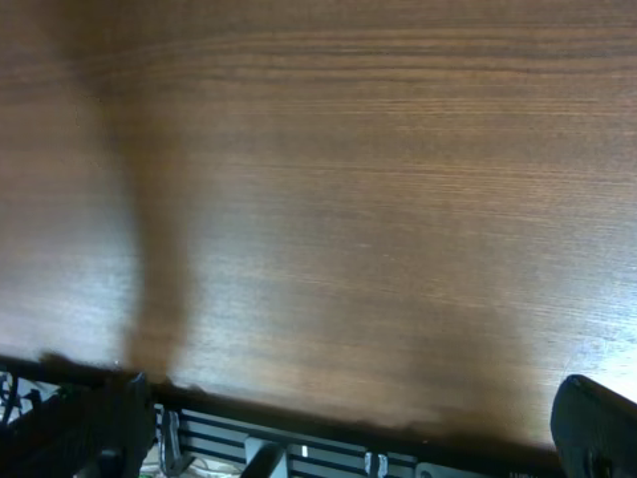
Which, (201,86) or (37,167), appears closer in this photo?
(201,86)

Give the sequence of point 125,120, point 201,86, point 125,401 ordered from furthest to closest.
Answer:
point 125,120 > point 201,86 > point 125,401

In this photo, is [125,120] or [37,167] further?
[37,167]

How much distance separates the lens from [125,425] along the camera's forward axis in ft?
0.286

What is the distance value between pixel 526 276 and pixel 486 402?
121 mm

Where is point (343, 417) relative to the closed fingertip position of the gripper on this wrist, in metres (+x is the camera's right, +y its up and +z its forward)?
(0.017, -0.141, 0.327)

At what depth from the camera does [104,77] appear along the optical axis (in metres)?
0.420

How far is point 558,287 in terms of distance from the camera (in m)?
0.317

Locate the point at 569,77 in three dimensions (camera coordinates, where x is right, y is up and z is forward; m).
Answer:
(0.173, 0.111, 0.280)

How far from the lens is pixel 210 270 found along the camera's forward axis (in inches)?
17.06

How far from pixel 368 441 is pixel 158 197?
0.310 meters

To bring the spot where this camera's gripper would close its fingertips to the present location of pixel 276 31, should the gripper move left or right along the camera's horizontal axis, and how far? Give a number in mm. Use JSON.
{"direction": "left", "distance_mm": 40}

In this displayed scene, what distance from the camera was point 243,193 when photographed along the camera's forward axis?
1.304 feet

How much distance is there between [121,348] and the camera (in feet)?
1.667

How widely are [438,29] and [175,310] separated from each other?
0.362m

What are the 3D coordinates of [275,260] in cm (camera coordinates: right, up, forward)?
(-3.9, -2.0, 40.3)

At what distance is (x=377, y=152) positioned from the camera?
0.343m

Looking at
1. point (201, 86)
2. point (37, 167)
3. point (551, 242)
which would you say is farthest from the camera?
point (37, 167)

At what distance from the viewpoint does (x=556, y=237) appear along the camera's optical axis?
0.309 m

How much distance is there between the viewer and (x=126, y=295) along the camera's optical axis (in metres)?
0.483

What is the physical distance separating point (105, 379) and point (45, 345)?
92 mm

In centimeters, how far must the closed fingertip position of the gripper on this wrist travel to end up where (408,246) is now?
26.9

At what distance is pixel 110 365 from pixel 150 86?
1.059 feet

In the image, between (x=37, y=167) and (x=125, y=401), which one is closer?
(x=125, y=401)

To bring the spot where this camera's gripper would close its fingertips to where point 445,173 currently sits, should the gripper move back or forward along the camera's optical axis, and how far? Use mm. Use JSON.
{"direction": "forward", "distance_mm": 233}

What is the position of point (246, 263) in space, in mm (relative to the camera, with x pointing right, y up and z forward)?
(-67, -23, 416)

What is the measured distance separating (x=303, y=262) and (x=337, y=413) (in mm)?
157
